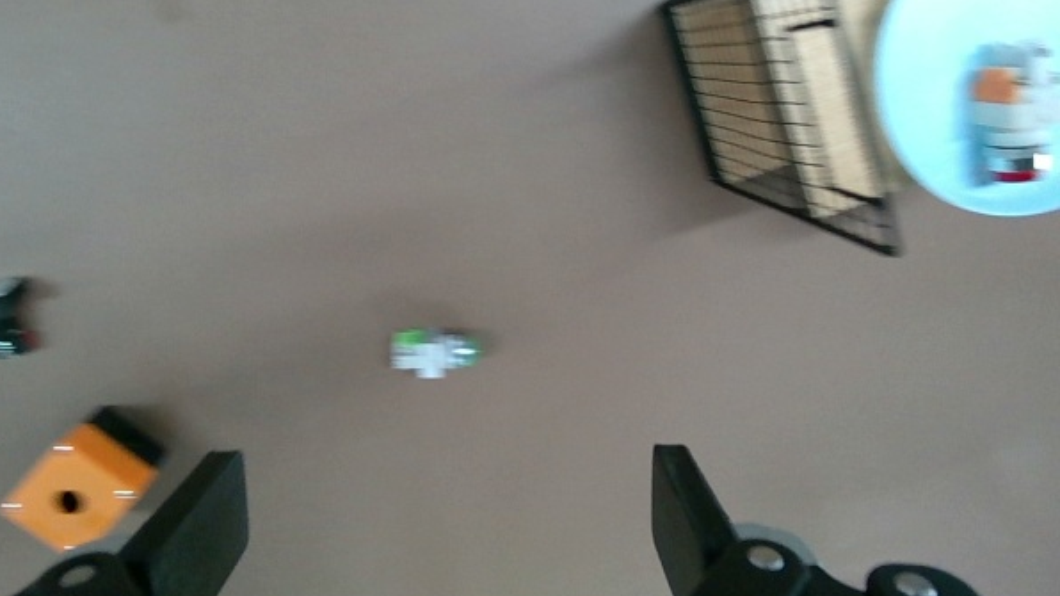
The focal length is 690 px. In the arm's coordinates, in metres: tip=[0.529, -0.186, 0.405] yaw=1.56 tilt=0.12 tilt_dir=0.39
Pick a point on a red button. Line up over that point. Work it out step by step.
Red button: pixel (1007, 116)
Where the gripper would land: (459, 179)
Gap right in the picture ≈ 0.313 m
Gap up in the picture ≈ 0.059 m
Picture right, in the arm's axes = (cos(yaw), sin(yaw)) = (cos(1.56), sin(1.56)) = (0.011, 1.000)
Picture up, in the arm's axes = (-sin(yaw), cos(yaw)) = (-1.000, 0.011)
Move = gap right × picture right + gap up × picture up = 0.313 × (0.011, 1.000) + 0.059 × (-1.000, 0.011) = (-0.056, 0.314) m
New position = tip + move = (0.529, -0.186) + (-0.056, 0.314) = (0.473, 0.128) m
Length of the move = √((-0.056)² + 0.314²) = 0.319 m
Lined up already (within 0.02 m)? 0.319 ≥ 0.02, so no
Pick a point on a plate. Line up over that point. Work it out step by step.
Plate: pixel (945, 36)
Where the gripper would land: (459, 179)
Gap right in the picture ≈ 0.290 m
Gap up in the picture ≈ 0.104 m
Picture right, in the arm's axes = (cos(yaw), sin(yaw)) = (cos(1.56), sin(1.56)) = (0.011, 1.000)
Picture up, in the arm's axes = (-sin(yaw), cos(yaw)) = (-1.000, 0.011)
Move = gap right × picture right + gap up × picture up = 0.290 × (0.011, 1.000) + 0.104 × (-1.000, 0.011) = (-0.101, 0.291) m
New position = tip + move = (0.529, -0.186) + (-0.101, 0.291) = (0.428, 0.105) m
Length of the move = √((-0.101)² + 0.291²) = 0.308 m
Lined up already (within 0.02 m)? 0.308 ≥ 0.02, so no
